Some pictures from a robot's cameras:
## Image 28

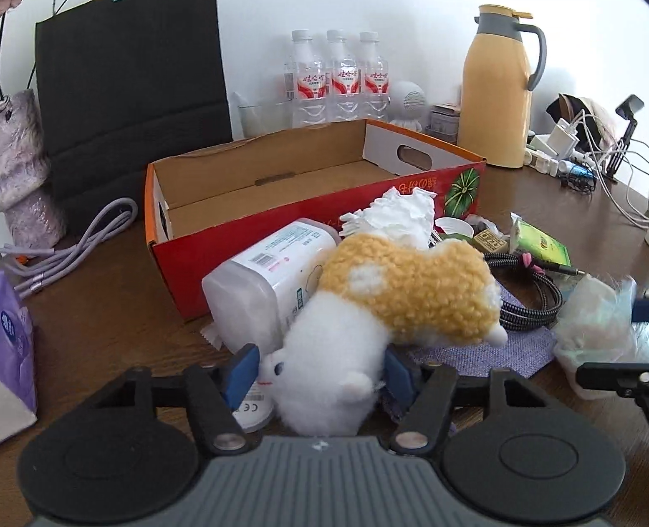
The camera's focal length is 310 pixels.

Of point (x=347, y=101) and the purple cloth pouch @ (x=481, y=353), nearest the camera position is the purple cloth pouch @ (x=481, y=353).
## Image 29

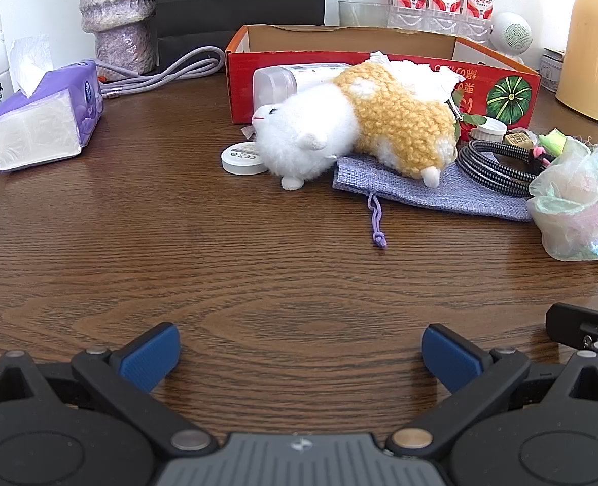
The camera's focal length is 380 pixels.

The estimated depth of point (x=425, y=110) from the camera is 22.3 cm.
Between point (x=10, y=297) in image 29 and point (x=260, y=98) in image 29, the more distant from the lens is point (x=260, y=98) in image 29.
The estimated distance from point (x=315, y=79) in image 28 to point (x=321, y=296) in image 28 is 41.4 cm.
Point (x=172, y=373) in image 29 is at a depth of 14.3 cm.
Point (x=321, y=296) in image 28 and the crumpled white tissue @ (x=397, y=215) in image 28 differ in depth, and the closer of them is point (x=321, y=296) in image 28.
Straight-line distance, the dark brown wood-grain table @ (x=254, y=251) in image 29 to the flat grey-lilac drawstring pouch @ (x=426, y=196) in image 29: 11.5 cm.
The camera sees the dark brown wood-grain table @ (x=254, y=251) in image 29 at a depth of 20.3 cm.
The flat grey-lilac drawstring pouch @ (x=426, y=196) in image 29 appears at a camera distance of 23.3 cm.
